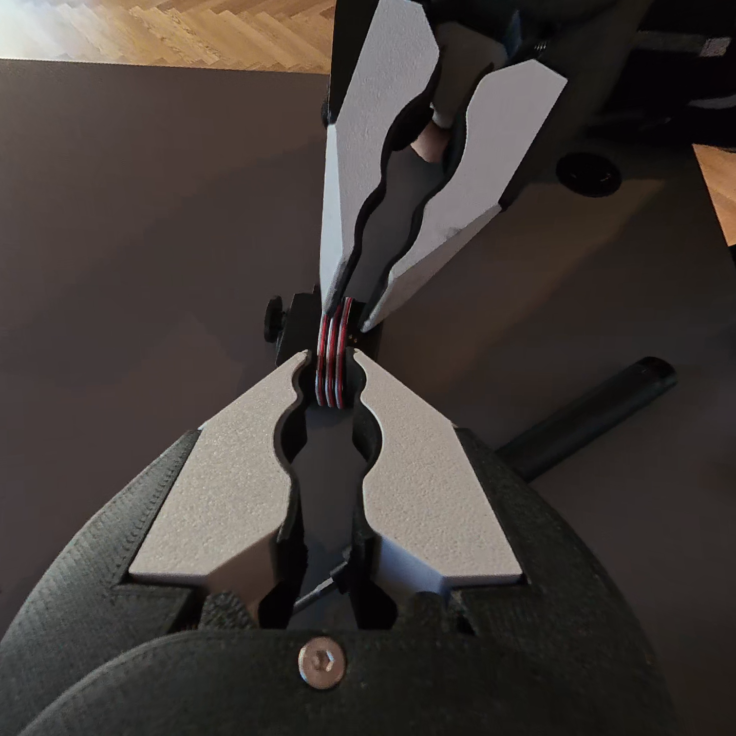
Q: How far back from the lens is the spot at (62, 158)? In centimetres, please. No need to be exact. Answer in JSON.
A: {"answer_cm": 22}
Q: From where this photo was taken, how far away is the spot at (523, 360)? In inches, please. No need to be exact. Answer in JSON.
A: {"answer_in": 7}
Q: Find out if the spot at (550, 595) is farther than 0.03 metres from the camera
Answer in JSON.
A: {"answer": true}
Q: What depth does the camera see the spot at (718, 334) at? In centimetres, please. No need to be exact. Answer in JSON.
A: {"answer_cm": 20}
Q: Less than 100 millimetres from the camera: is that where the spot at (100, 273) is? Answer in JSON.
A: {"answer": false}
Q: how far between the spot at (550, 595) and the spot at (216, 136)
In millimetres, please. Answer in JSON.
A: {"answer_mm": 270}
